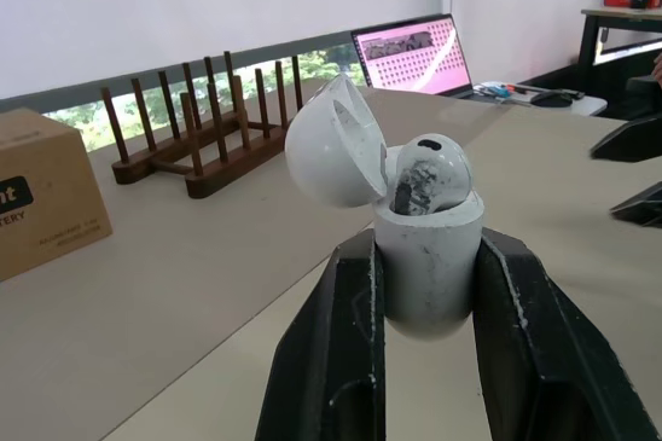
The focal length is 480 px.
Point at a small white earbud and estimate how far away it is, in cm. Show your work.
Position in the image: (433, 167)
Opposite edges: (432, 134), (432, 213)
Size in the image = 213 − 134 = 79 px
True size ≈ 1.5 cm
Distance = focal length × true size ÷ size in the image = 480 × 1.5 ÷ 79 = 9.1 cm
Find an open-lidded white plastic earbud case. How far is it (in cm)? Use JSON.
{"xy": [342, 163], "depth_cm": 8.0}
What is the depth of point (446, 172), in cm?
8.4
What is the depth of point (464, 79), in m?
1.235
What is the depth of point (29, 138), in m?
0.326
